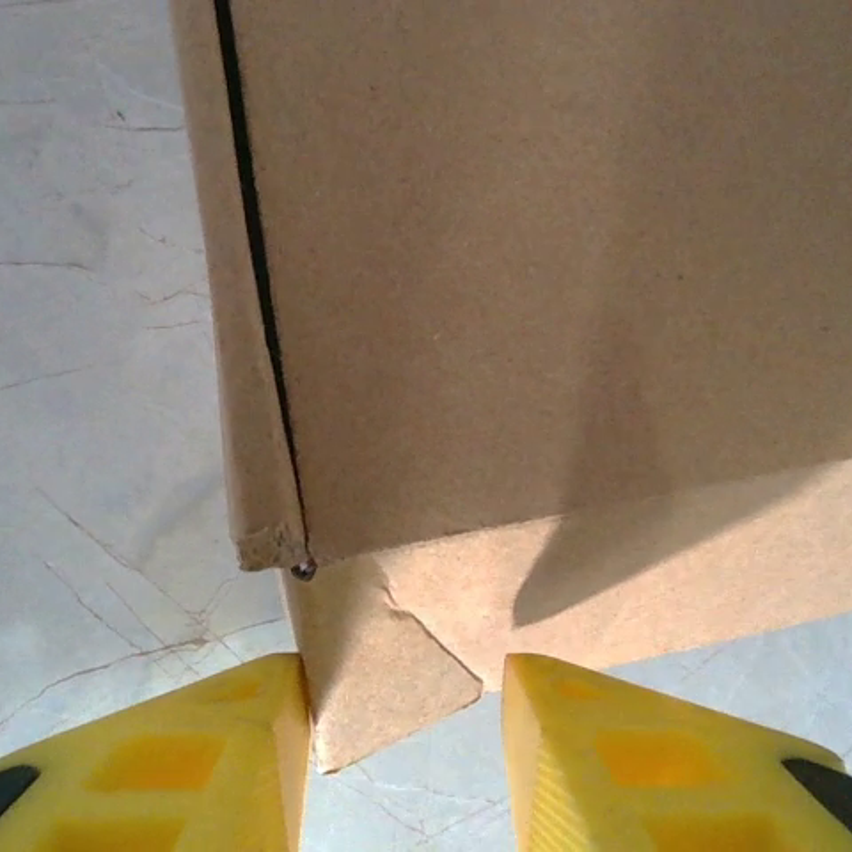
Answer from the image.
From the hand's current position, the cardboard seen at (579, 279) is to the right.
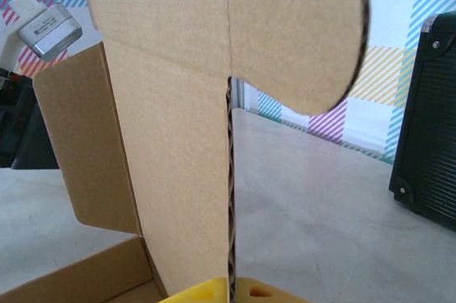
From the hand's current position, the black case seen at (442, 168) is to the right.
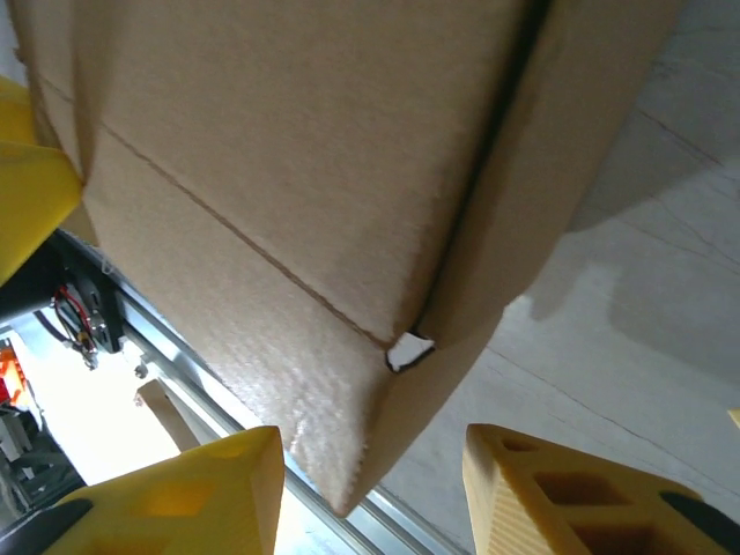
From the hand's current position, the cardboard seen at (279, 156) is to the left.
